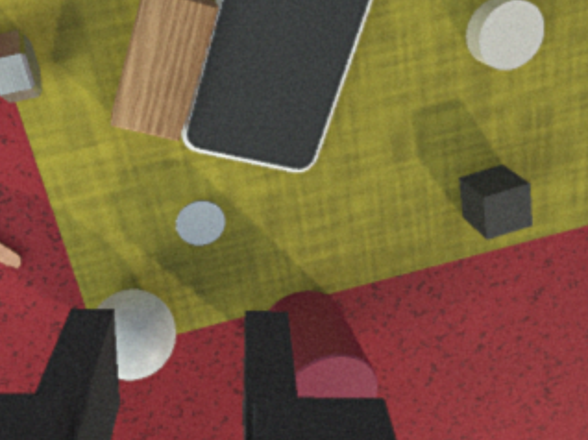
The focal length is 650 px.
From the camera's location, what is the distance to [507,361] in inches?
16.70

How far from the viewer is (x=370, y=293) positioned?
0.373 meters

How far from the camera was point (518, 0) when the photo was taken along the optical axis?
300 mm

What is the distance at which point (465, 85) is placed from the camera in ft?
1.075

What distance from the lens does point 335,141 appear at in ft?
1.061

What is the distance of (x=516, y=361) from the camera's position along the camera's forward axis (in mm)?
426

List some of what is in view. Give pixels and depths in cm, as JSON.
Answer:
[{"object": "phone", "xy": [293, 0], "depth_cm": 27.8}, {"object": "ball", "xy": [141, 331], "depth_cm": 30.0}, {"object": "block", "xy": [163, 61], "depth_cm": 26.6}, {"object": "coin", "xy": [200, 222], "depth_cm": 32.3}]
